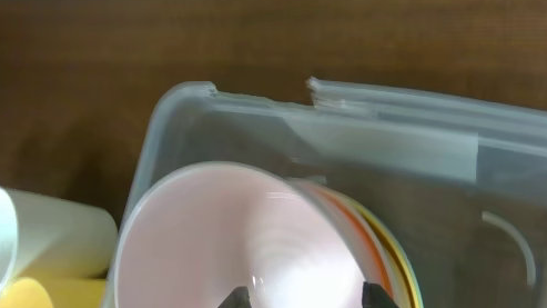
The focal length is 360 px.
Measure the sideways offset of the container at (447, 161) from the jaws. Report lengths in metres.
0.064 metres right
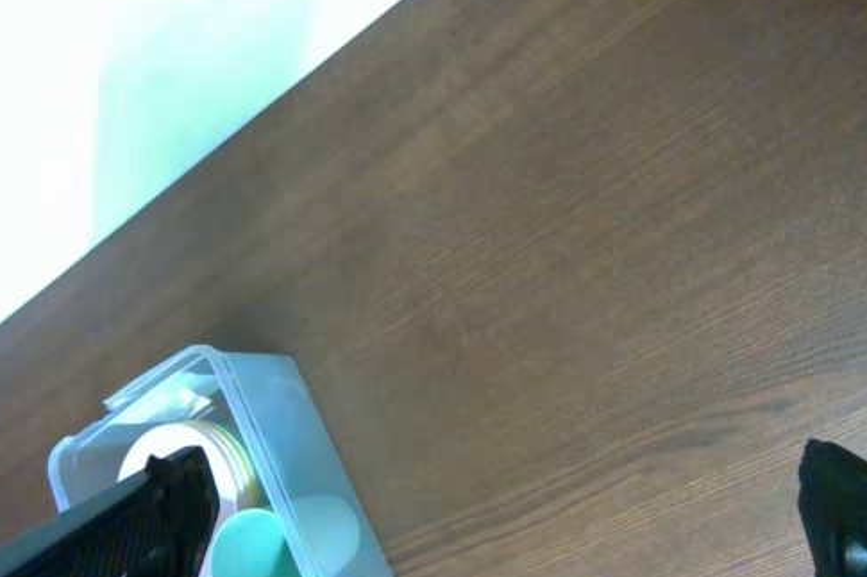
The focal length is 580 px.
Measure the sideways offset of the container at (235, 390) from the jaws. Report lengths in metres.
0.180 metres left
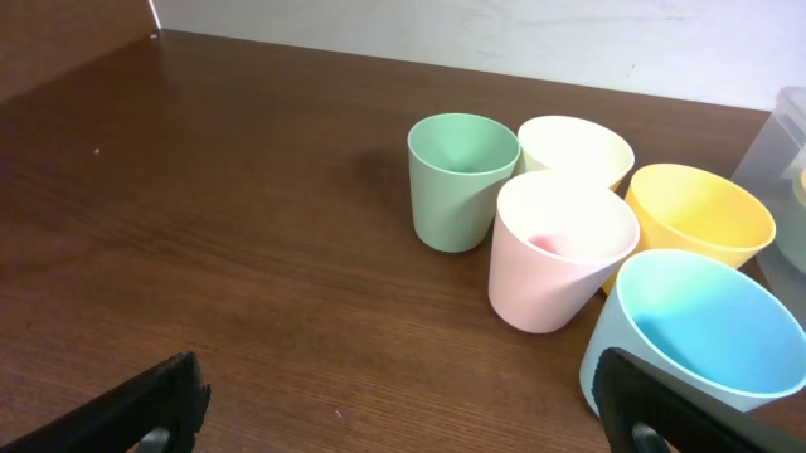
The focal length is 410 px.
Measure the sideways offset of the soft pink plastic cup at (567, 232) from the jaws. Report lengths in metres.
0.108 metres right
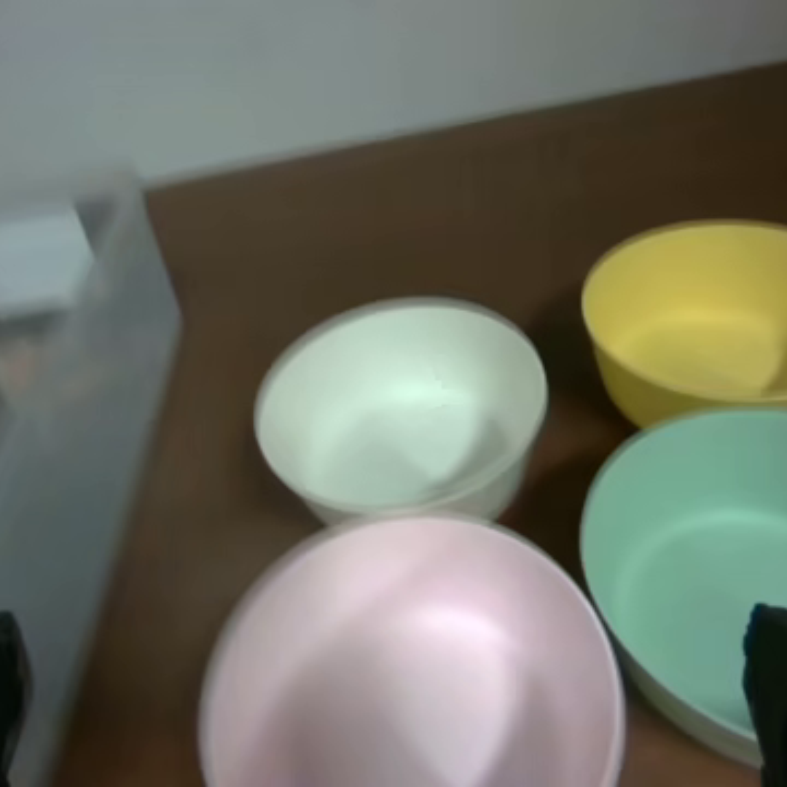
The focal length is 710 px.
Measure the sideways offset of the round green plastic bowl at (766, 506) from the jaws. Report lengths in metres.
0.148 metres right
